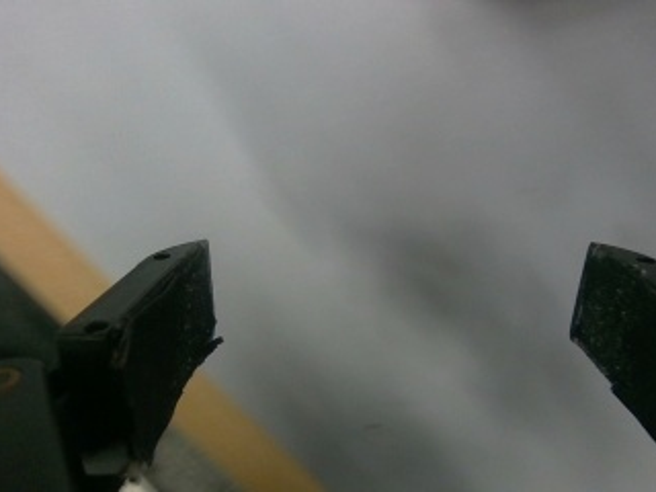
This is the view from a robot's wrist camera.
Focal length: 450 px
Prompt: Not the pixel distance, the real one: how far is the spot at column 587, row 413 from the spot at column 466, row 355? Measure in cm.
Response: 4.6cm

Prompt: In terms of distance to the camera, which is greater: the spot at column 115, row 357 or the spot at column 466, row 355?
Response: the spot at column 466, row 355

Prompt: What distance separates the spot at column 339, row 347 from the camera? Measure in cm.
Response: 15.5cm

Prompt: I'd like the distance from the camera to the spot at column 587, row 413. Measure in cm.
Response: 14.6cm

Prompt: How far away from the viewer does the spot at column 273, row 273 sit? Measure in cm.
Response: 15.0cm

Prompt: What depth does the camera see the spot at column 101, row 236 at? Measure in cm.
Response: 15.7cm

Prompt: Measure the spot at column 101, row 236 to the spot at column 339, row 347, straight line. Measure in cm.
Response: 9.1cm

